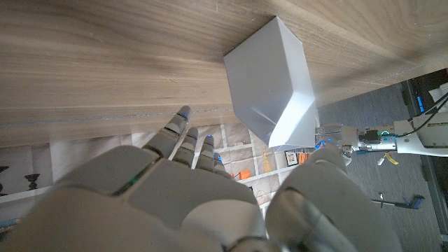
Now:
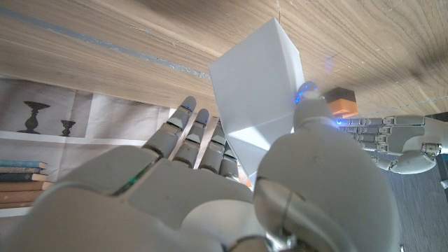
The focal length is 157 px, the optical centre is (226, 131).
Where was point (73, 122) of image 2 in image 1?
[38, 174]
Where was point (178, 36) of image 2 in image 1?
[92, 106]
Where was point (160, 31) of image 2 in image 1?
[72, 107]
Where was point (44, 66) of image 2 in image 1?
out of view
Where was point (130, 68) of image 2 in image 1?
[67, 126]
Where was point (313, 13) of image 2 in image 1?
[202, 73]
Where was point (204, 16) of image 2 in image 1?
[103, 94]
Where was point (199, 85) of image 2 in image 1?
[144, 119]
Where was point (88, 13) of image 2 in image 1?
out of view
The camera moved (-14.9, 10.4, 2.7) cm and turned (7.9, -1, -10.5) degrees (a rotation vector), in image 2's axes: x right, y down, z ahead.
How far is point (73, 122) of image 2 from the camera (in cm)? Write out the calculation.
In image 1: (38, 174)
Lens distortion: small
Without the rotation = (38, 174) rotated by (-7.9, 1, 10.5) degrees = (32, 161)
Disparity in x = 32 - 73 = -41 px
Pixels from centre = 32 - 226 = -194 px
Depth = (focal length * move right - pixels from centre * move ahead) / disparity = (157 * (-14.9) - (-194) * 2.7) / (-41) = (-2339.3 - (-523.8)) / (-41) = -1815.5 / (-41) = 44.3 cm
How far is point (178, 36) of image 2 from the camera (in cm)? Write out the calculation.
In image 1: (92, 106)
Lens distortion: small, but non-square pixels can throw off triangulation
Depth ~ 27.0 cm
